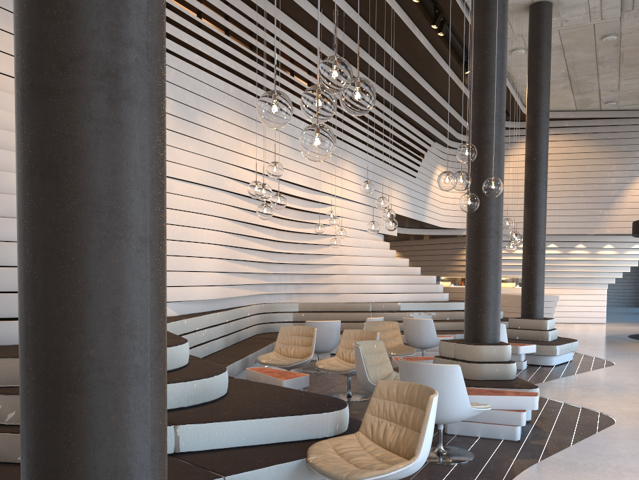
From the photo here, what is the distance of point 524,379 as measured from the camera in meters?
8.18

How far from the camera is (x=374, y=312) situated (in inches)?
444

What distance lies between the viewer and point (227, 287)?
8358 mm

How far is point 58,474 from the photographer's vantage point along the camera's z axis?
4.62 feet

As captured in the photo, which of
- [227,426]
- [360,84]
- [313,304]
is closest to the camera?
[360,84]

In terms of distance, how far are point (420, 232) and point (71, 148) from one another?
17.3 m

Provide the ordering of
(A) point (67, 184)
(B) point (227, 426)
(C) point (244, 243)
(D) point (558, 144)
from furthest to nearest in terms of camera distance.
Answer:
1. (D) point (558, 144)
2. (C) point (244, 243)
3. (B) point (227, 426)
4. (A) point (67, 184)

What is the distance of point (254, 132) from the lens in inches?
343

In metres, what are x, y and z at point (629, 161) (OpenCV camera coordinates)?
(8.80, -2.21, 17.37)

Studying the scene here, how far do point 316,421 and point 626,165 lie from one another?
16634 millimetres

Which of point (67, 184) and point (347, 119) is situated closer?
point (67, 184)

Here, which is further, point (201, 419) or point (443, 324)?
point (443, 324)

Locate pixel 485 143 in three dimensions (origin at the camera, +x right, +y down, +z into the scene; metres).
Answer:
(1.72, -0.98, 6.33)

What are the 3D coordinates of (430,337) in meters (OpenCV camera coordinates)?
(1.72, 1.51, 9.20)

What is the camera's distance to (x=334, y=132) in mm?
11144

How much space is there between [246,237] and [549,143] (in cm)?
1224

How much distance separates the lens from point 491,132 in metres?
6.33

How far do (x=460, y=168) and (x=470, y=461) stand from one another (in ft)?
48.3

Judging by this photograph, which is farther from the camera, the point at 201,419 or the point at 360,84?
the point at 201,419

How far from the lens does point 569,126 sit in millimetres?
17610

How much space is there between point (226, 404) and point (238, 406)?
12cm

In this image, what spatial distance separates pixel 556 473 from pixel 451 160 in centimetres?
1478

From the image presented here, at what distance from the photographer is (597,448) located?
476 cm
